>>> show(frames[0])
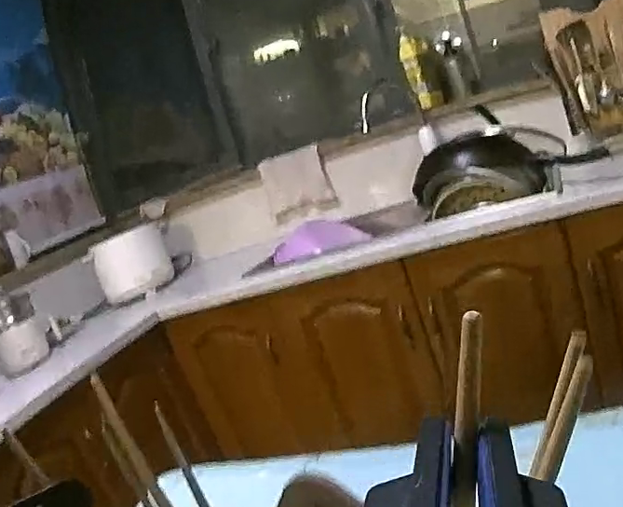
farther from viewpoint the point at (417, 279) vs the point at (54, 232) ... point at (54, 232)
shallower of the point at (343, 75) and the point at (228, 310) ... point at (228, 310)
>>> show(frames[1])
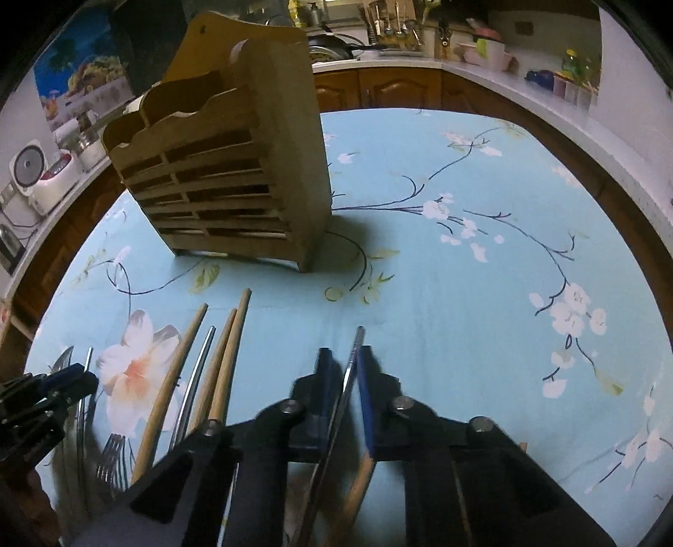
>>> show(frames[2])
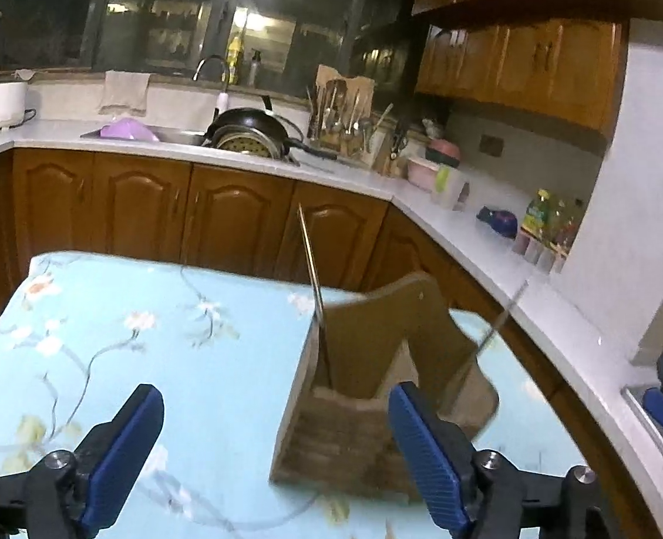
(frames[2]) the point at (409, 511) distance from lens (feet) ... 1
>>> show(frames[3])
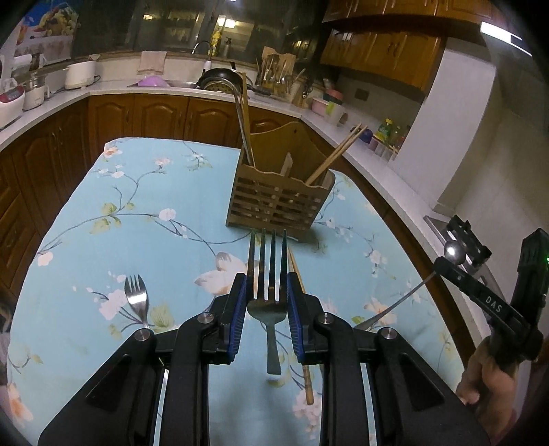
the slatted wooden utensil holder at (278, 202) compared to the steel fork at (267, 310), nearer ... steel fork
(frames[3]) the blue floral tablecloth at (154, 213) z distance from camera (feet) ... 1
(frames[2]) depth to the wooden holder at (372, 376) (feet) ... 1
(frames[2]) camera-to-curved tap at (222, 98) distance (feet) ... 4
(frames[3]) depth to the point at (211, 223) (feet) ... 1
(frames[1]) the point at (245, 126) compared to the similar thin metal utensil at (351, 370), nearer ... point at (245, 126)
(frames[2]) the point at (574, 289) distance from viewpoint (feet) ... 3
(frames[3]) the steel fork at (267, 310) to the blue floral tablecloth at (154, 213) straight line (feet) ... 1
